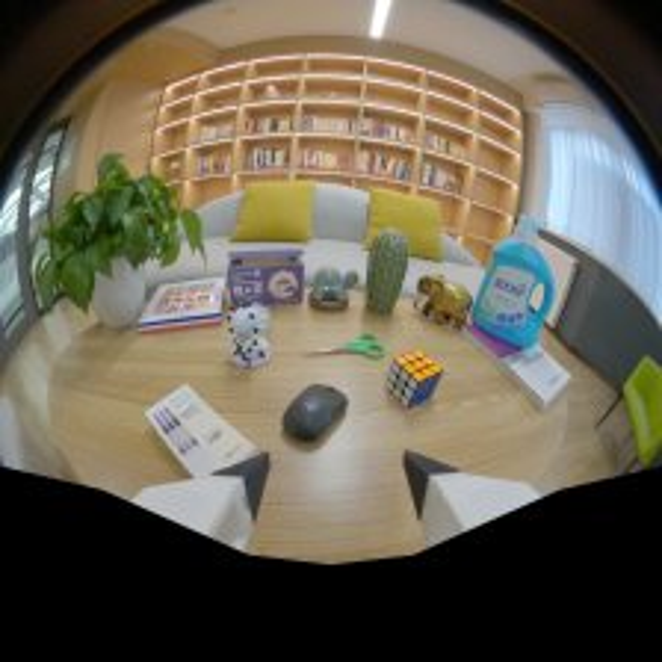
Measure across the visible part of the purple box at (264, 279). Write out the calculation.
Actual size ≈ 15.5 cm
Opposite edges: (228, 281), (302, 277)
Apparent size = √((302 - 228)² + (281 - 277)²) = 74 px
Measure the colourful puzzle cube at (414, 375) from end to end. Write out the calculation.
Actual size ≈ 7.0 cm
Opposite edges: (396, 397), (429, 358)
Apparent size = √((429 - 396)² + (397 - 358)²) = 51 px
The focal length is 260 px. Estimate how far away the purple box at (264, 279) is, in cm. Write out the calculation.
Depth = focal length · actual size / apparent size = 260 · 15.5 / 74 = 54.5 cm
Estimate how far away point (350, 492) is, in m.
0.233
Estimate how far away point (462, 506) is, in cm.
6.3
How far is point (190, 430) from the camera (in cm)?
24.6
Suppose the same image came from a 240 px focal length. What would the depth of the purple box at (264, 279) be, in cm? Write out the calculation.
Depth = focal length · actual size / apparent size = 240 · 15.5 / 74 = 50.3 cm
